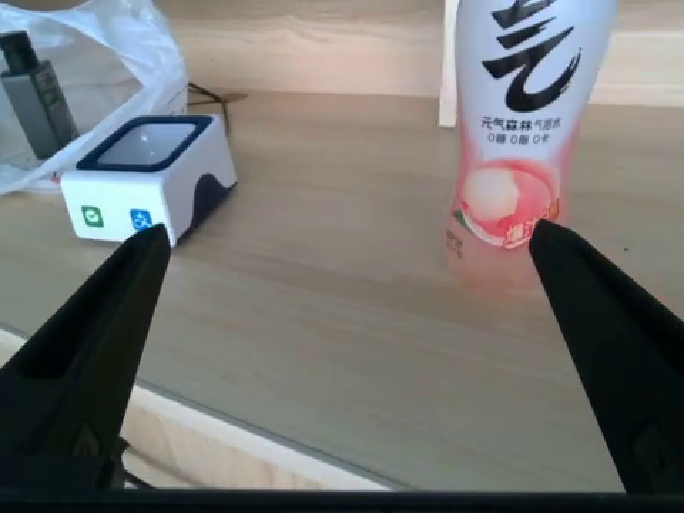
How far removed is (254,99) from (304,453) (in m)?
0.566

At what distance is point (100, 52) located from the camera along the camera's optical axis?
1.919 feet

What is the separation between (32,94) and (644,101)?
66.1cm

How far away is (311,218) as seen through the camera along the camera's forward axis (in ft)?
1.223

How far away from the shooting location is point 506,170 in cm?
22.8

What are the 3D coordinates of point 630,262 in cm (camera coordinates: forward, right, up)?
(29.2, 17.5, -0.4)

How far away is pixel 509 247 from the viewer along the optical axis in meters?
0.254

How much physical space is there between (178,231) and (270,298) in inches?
4.40

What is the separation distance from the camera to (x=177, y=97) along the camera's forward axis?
0.496 metres

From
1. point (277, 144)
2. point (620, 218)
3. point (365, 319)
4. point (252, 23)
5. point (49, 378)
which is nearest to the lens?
point (49, 378)

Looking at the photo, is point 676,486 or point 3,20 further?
point 3,20

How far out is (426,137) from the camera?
48.5 centimetres

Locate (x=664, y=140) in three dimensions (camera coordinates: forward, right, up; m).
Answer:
(0.421, 0.283, 0.102)

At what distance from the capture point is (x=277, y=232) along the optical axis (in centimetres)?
36.1

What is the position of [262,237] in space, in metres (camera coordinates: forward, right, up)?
(0.357, -0.060, 0.015)

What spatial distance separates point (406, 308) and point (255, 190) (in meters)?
0.213

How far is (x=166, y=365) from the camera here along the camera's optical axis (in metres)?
0.257

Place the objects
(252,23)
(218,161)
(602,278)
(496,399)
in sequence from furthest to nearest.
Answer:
(252,23) > (218,161) > (496,399) > (602,278)

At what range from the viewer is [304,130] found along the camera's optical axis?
54.4cm

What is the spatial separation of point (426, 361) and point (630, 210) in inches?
8.08

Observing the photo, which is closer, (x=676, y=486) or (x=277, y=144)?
(x=676, y=486)

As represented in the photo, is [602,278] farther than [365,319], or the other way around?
[365,319]

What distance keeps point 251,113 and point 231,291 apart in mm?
377
